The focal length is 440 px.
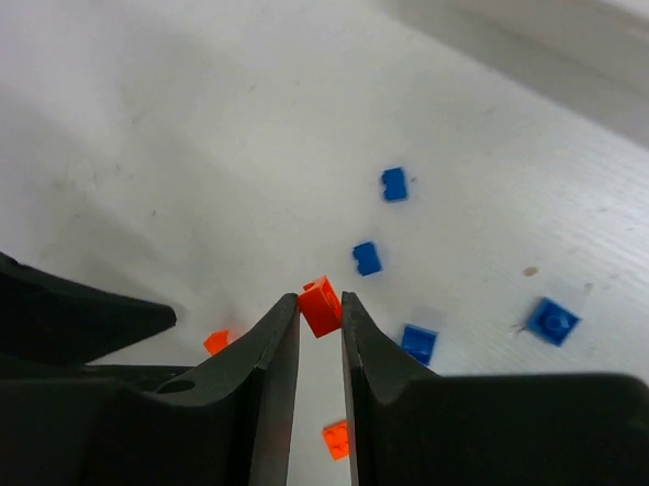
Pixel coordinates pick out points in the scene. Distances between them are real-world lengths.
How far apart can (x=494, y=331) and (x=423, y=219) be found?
63 mm

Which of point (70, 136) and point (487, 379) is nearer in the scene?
point (487, 379)

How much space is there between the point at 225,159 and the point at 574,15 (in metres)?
0.184

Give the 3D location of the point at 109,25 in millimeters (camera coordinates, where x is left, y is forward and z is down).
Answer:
(145, 294, -146)

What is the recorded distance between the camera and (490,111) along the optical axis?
0.674ft

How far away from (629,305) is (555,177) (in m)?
0.064

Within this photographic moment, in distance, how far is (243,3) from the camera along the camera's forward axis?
0.843 ft

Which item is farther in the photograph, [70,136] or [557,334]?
[70,136]

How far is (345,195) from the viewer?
0.230 m

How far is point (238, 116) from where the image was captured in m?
0.255

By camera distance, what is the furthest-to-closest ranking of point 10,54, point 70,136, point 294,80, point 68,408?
1. point 10,54
2. point 70,136
3. point 294,80
4. point 68,408

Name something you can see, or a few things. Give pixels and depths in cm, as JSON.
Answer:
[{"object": "small orange lego", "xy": [321, 306], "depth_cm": 14.3}]

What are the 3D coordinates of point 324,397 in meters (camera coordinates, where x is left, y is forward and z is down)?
(0.000, 0.231, 0.083)

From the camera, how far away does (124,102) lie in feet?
0.942

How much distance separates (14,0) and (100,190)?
17.1 centimetres

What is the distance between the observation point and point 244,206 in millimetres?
252

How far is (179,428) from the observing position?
4.6 cm

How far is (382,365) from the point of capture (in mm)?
83
